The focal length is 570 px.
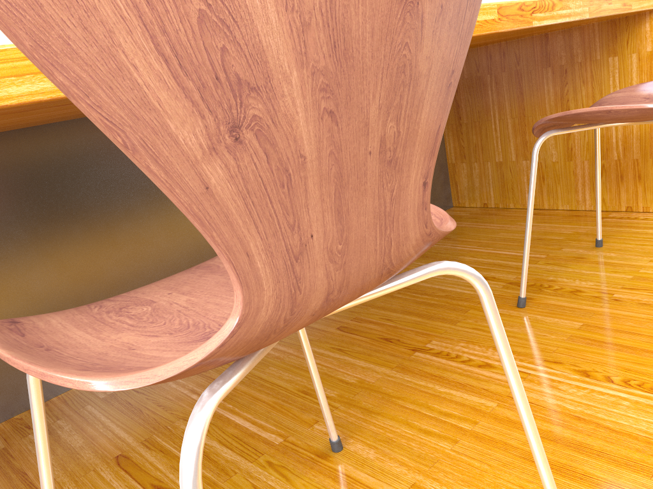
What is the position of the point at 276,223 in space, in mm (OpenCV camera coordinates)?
(-29, -12, 328)

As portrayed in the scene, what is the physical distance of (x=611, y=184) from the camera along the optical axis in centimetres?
170

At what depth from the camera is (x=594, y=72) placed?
1637mm

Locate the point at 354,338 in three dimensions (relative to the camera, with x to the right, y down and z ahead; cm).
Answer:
(6, 20, 121)

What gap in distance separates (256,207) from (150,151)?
69mm

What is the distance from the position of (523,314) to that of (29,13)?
1.11 meters

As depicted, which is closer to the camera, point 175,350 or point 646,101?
point 175,350

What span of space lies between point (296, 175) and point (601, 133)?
161 cm

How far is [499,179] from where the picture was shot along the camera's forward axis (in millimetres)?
1969

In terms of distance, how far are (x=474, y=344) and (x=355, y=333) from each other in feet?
0.86

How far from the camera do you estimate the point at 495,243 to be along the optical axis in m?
1.65

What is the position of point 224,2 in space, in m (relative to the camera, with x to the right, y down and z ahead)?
(-0.05, -0.12, 0.27)

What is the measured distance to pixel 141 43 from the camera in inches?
9.9

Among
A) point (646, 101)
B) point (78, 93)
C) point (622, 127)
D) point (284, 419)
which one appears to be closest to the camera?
point (78, 93)

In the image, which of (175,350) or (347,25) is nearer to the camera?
(347,25)

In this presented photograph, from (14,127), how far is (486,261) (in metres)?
1.13

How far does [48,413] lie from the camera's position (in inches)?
45.1

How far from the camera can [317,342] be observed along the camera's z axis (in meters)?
1.23

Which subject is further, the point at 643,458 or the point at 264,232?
the point at 643,458

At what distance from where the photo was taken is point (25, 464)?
979 mm

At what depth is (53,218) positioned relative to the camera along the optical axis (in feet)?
3.88

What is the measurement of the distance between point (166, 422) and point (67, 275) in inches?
16.2

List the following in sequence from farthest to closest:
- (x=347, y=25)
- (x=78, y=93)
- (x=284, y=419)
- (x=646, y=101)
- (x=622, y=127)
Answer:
(x=622, y=127)
(x=646, y=101)
(x=284, y=419)
(x=347, y=25)
(x=78, y=93)
